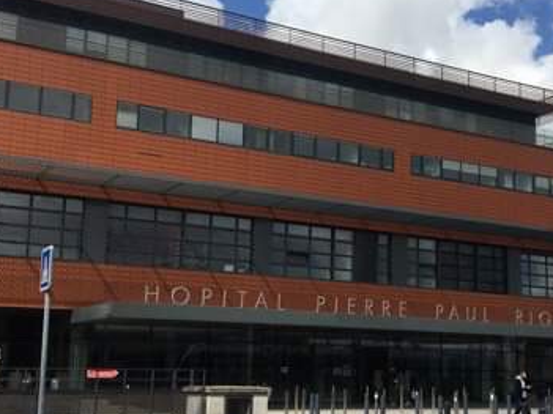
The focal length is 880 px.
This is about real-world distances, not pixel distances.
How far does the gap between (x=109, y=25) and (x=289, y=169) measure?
10228mm

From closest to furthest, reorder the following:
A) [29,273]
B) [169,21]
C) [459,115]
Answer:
1. [29,273]
2. [169,21]
3. [459,115]

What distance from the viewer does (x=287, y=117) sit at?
40522 millimetres

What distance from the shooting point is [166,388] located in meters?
23.8

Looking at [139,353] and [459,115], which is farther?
[459,115]

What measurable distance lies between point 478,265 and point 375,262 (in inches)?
258

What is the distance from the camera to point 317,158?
40646 mm

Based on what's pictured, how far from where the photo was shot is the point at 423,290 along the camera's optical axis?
42.2 m

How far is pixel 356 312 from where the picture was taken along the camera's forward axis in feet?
131

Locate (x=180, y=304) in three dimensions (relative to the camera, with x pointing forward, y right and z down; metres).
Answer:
(34.39, -3.72, 3.80)

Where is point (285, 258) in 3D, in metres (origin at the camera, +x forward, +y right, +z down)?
(39.41, 0.43, 2.34)

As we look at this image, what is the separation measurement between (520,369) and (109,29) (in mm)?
25445

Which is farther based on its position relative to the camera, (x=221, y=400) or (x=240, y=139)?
(x=240, y=139)

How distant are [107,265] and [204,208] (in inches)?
193

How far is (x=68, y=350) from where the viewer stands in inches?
1397

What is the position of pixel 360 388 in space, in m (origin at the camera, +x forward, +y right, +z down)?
(38.93, 3.74, 8.12)

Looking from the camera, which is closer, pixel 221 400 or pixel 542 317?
pixel 221 400

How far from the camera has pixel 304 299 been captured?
39.0 m

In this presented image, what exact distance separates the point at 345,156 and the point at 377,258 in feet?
16.8

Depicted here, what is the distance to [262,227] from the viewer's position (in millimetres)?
39120

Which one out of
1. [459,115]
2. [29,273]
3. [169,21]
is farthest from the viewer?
[459,115]

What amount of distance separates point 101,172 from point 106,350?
692cm

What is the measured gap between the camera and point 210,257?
124 ft
